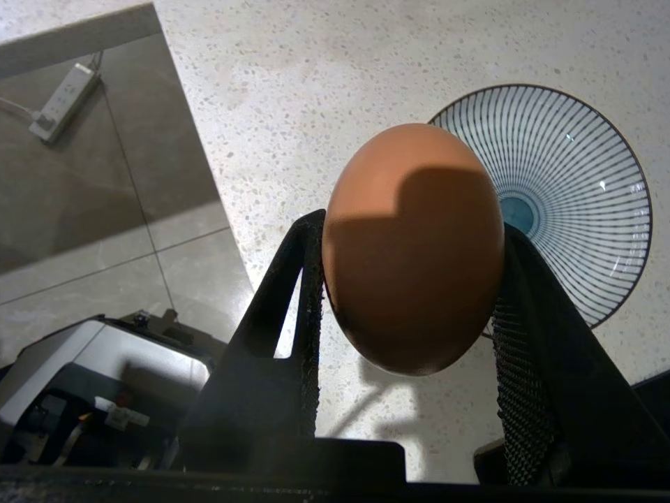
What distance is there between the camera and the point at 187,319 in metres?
1.13

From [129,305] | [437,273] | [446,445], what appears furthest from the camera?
[129,305]

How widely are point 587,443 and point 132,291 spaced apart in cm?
120.5

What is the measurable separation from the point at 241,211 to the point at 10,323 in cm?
108.7

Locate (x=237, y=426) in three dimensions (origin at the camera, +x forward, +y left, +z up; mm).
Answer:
(71, 15, -27)

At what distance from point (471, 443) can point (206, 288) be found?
3.034ft

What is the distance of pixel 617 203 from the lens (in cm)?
31.2

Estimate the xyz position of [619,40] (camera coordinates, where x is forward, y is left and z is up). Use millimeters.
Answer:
(349, -232, 172)

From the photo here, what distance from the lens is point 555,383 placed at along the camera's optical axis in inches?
2.84

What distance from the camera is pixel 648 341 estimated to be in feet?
1.06

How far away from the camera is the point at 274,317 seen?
3.54 inches

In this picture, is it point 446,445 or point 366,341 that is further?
point 446,445

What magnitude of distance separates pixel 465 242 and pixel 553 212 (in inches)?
10.64

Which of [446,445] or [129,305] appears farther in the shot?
[129,305]

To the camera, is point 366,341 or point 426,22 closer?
point 366,341

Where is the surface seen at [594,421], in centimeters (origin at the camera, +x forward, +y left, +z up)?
(6.6, -3.9, -2.6)

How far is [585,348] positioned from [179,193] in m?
1.19

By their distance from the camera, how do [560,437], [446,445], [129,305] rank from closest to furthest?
[560,437]
[446,445]
[129,305]

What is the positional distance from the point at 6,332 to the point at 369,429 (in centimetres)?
114.6

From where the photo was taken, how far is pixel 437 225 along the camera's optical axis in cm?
9.1

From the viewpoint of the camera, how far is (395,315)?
0.304 feet

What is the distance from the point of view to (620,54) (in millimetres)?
348

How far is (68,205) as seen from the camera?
3.830 feet
